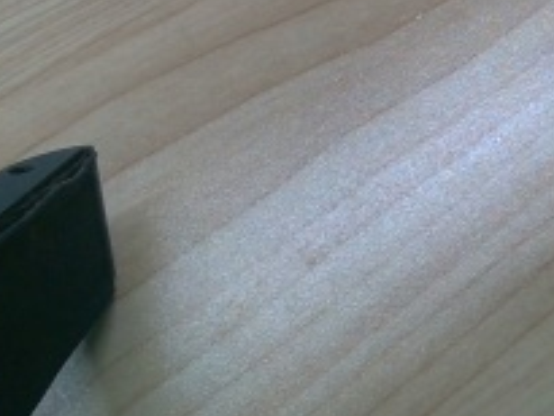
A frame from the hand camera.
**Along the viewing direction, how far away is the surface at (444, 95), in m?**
0.106 m

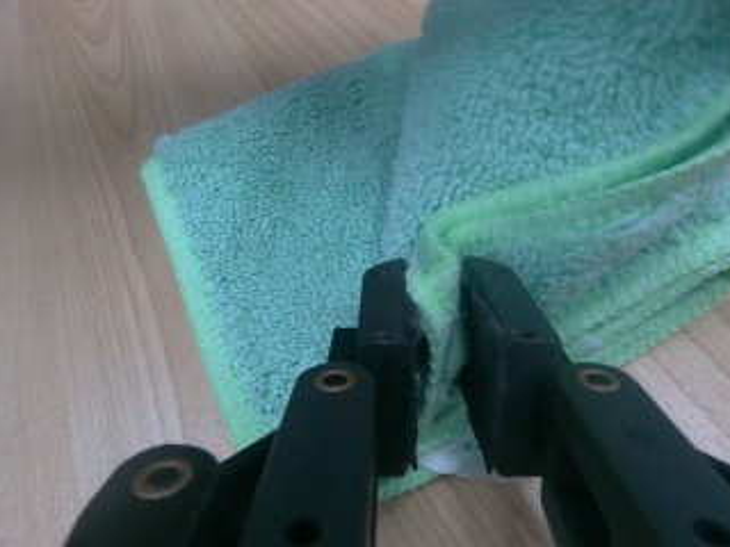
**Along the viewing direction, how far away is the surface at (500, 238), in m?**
0.090 m

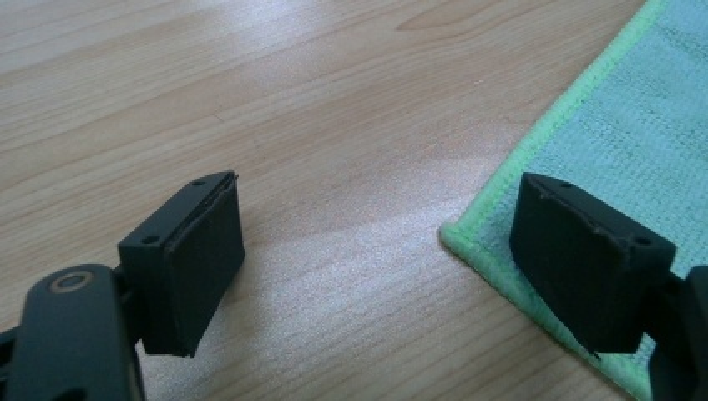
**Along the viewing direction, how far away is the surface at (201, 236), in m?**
0.071 m

